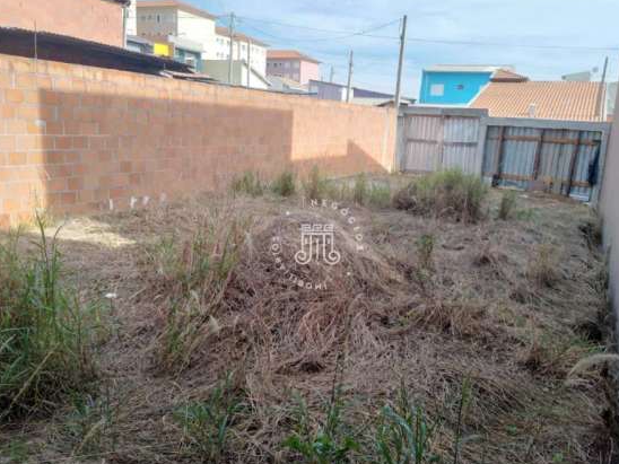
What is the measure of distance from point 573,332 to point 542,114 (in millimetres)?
21722

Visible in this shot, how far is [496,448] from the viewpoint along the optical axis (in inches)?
67.5

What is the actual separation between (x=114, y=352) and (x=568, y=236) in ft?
16.8

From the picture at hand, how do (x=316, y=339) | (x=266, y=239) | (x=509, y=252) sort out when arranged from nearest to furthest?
(x=316, y=339) → (x=266, y=239) → (x=509, y=252)

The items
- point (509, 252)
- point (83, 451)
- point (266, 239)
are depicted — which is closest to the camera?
point (83, 451)

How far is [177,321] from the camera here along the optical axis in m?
2.18

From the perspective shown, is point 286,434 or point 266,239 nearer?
point 286,434

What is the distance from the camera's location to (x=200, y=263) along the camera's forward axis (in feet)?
8.61

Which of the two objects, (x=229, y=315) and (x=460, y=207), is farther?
(x=460, y=207)

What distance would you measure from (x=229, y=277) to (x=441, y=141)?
9617 mm

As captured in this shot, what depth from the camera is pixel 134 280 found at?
3.06 m

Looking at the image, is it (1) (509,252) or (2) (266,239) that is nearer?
(2) (266,239)

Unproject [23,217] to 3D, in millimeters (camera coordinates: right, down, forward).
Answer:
(-2476, -125, 4291)

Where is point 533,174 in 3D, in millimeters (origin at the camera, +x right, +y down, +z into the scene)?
(4499, -1154, 9811)

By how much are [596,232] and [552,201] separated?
288 centimetres

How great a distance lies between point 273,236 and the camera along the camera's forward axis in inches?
119

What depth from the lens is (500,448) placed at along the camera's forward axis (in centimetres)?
172

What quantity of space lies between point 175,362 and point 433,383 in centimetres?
112

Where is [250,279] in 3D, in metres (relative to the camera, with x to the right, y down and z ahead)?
(-0.33, 0.26, 2.71)

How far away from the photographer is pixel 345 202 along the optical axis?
5.95 meters

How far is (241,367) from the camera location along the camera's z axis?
2025 mm

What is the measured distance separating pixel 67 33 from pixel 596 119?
20911mm

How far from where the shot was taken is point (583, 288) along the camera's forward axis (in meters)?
3.61
